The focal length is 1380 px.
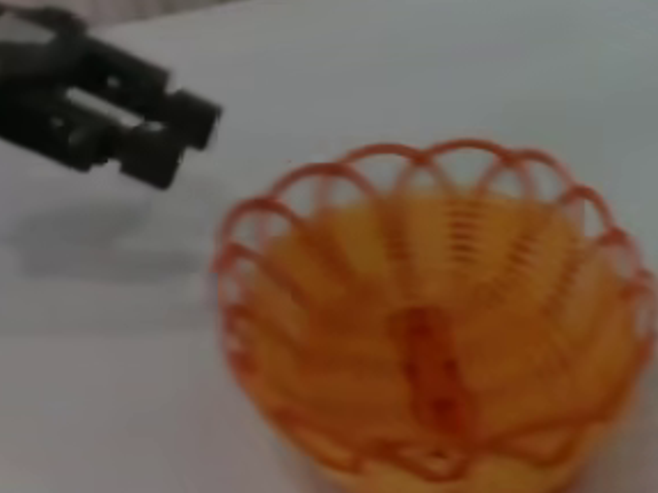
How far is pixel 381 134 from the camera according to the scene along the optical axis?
0.607 meters

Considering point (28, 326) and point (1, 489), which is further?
point (28, 326)

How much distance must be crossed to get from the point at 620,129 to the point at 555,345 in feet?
0.646

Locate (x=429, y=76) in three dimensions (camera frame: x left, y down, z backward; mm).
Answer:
(-48, -82, -666)

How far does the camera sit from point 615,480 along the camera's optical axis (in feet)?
1.224

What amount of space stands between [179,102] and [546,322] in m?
0.153

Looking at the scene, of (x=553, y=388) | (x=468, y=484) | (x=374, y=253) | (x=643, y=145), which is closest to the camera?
(x=468, y=484)

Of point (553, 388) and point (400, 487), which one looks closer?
point (400, 487)

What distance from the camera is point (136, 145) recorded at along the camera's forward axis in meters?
0.478

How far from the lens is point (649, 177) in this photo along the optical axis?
0.540 metres

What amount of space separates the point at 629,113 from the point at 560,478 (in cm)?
29.2

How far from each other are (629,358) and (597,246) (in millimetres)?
66

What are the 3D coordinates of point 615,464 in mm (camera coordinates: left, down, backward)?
(-79, 60, -379)

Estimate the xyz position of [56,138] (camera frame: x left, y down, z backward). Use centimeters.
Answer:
(8.9, -3.6, -46.7)

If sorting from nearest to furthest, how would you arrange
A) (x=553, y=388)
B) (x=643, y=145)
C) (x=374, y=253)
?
(x=553, y=388), (x=374, y=253), (x=643, y=145)

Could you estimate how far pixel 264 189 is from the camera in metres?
0.568

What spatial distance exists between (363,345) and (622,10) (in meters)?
0.363

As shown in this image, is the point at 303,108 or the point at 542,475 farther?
the point at 303,108

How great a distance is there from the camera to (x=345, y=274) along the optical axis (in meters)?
0.456

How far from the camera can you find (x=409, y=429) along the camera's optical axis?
39.5 cm

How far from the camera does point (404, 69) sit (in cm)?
67.9

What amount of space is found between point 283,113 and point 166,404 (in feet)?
0.779

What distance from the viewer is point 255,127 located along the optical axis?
0.630 metres
